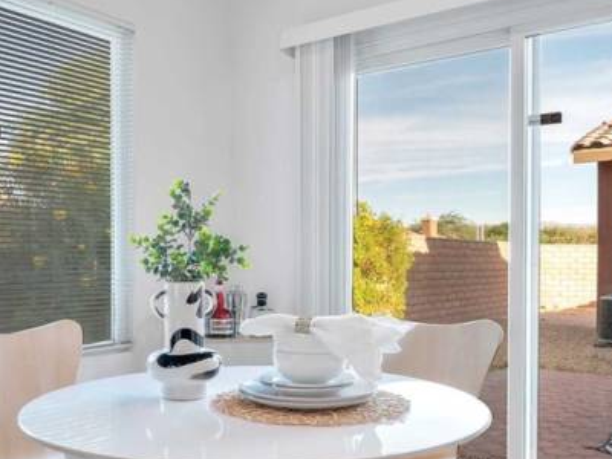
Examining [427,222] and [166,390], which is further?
[427,222]

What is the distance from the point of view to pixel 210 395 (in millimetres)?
1690

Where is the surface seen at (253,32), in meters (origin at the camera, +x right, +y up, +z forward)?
(-0.30, 1.10, 3.91)

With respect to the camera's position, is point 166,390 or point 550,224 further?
point 550,224

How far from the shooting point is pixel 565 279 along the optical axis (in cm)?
296

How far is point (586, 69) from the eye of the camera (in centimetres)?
293

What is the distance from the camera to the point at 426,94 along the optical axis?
3.40 metres

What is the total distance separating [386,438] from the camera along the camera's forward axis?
1277mm

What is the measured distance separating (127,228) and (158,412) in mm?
2036

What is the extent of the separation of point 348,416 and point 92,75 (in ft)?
8.15

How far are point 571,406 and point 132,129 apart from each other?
2445mm

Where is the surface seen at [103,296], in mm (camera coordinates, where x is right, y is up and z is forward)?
(-1011, -332, 3296)

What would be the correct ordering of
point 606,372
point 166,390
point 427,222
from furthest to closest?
point 427,222 > point 606,372 > point 166,390

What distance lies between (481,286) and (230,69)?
192cm

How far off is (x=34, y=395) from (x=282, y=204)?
1.91 meters

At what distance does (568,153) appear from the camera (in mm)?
2972

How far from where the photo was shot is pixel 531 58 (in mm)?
3057

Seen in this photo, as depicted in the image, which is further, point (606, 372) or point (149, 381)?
point (606, 372)

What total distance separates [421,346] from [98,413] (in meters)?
1.33

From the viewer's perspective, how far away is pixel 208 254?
167 centimetres

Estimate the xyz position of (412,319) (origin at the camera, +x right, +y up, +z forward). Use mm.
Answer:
(526, -450, 3375)

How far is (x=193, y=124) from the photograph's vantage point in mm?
3757

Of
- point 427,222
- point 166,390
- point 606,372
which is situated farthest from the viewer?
point 427,222
